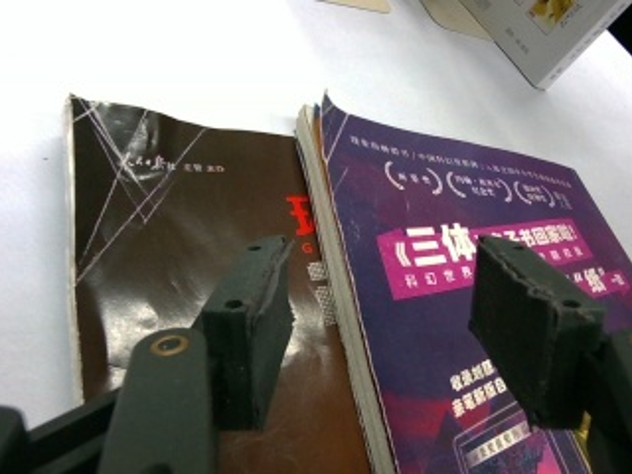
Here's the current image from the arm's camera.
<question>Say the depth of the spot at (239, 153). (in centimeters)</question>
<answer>15.8cm</answer>
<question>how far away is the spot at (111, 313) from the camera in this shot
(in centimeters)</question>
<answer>11.1cm</answer>
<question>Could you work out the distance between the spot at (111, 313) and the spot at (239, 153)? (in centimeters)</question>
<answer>7.2cm</answer>
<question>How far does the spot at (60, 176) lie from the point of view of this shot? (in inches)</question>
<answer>5.3in</answer>
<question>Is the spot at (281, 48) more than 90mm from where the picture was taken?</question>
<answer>Yes</answer>
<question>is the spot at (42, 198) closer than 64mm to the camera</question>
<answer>No</answer>
